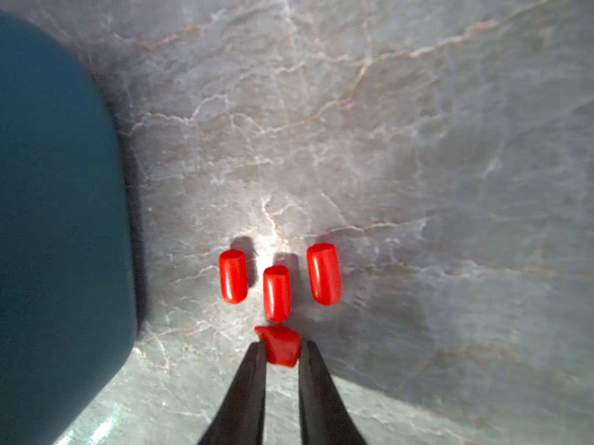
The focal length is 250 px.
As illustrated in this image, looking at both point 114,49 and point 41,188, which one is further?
point 114,49

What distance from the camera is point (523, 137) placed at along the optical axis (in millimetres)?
64

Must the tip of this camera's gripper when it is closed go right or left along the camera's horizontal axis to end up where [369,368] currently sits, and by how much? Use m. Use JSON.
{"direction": "right", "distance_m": 0.032}

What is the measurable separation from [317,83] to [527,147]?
5.4cm

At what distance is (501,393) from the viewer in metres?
0.08

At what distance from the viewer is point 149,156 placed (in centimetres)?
8.9

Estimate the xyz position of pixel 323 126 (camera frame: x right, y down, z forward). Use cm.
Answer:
(0.7, -2.6, 7.3)

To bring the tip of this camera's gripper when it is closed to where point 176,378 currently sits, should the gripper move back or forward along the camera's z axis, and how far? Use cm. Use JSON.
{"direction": "forward", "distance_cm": 2.5}

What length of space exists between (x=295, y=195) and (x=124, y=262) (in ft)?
0.23

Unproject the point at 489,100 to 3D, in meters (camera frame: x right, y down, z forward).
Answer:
(0.046, -0.027, 0.063)

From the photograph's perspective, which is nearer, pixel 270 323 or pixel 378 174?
pixel 378 174

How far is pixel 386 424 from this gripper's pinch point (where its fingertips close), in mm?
45

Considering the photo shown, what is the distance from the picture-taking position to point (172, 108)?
0.08 meters

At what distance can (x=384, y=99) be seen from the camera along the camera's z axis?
68mm

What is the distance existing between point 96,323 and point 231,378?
0.06 metres

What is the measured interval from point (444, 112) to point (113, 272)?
114 millimetres

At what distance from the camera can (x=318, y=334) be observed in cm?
9.4

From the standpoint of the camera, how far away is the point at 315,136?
0.07 m

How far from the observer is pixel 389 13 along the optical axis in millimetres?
63

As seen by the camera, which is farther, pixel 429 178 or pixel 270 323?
pixel 270 323

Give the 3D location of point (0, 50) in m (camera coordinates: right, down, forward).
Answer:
(-0.074, -0.040, 0.056)

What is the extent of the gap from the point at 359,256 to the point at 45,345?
9.2 centimetres

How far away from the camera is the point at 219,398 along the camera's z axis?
0.383ft

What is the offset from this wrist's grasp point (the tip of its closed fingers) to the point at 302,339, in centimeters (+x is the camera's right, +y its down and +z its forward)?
(0.8, -0.8, 0.0)
